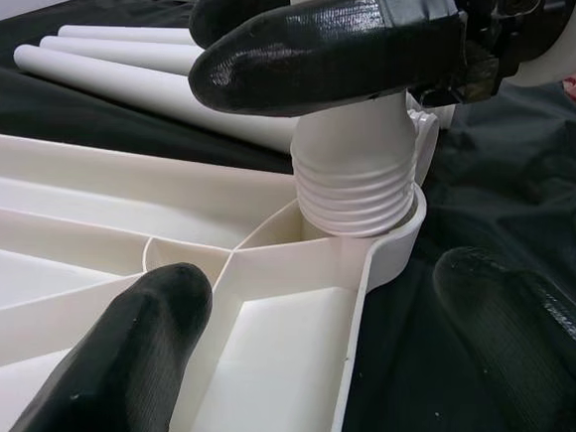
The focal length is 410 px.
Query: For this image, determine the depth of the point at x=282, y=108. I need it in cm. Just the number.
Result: 9.5
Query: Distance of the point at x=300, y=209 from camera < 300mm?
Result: Yes.
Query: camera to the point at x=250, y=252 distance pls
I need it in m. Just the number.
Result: 0.164
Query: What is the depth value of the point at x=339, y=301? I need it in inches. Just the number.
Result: 6.5
